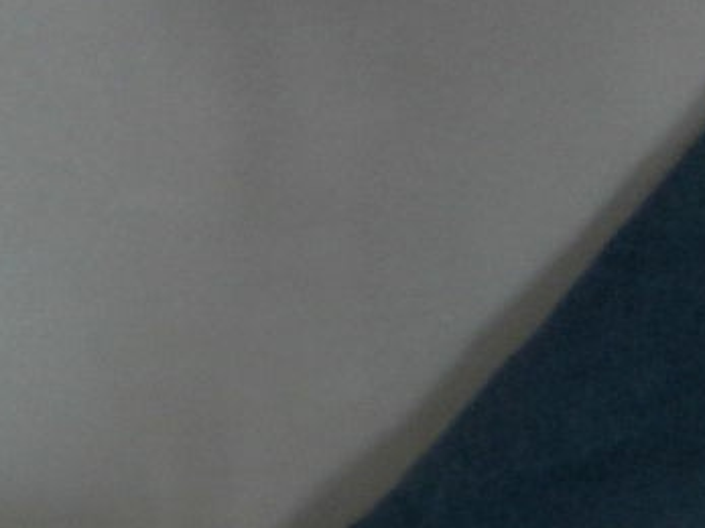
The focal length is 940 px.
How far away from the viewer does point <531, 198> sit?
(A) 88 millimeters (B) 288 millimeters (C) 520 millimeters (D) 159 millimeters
D
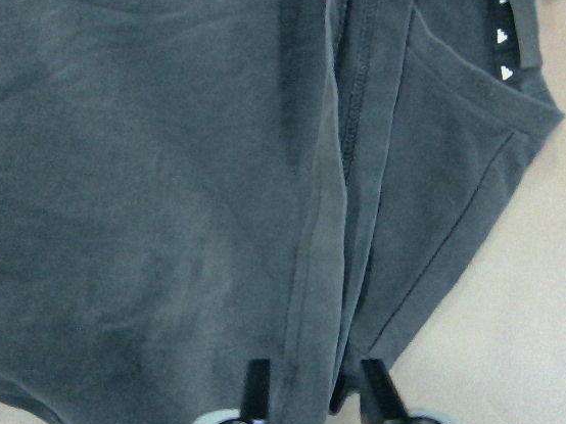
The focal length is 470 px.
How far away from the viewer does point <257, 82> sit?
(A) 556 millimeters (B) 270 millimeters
B
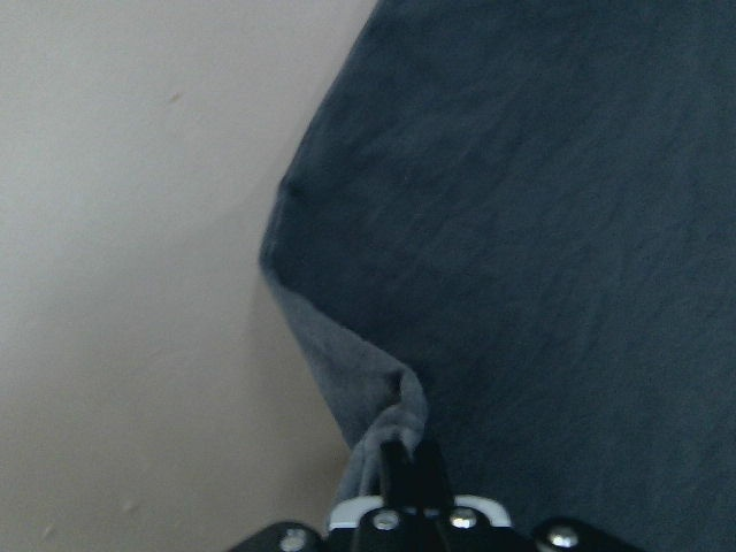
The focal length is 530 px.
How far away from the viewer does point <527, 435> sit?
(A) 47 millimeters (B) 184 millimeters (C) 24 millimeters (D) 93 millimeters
B
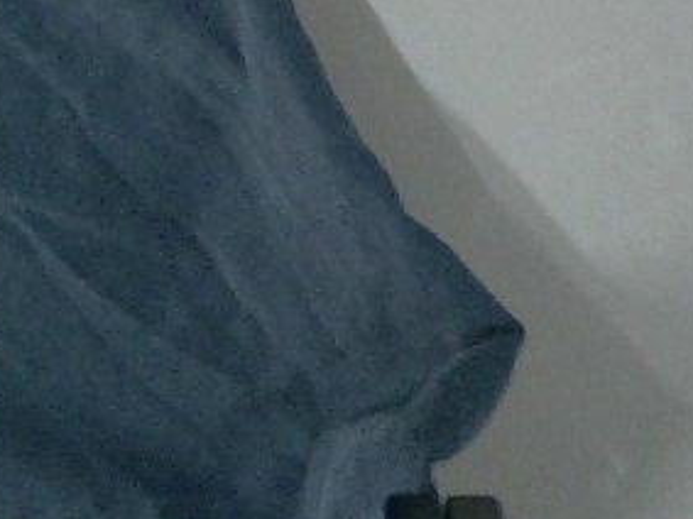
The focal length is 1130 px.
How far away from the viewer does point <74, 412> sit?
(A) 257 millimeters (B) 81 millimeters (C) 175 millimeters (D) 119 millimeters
A
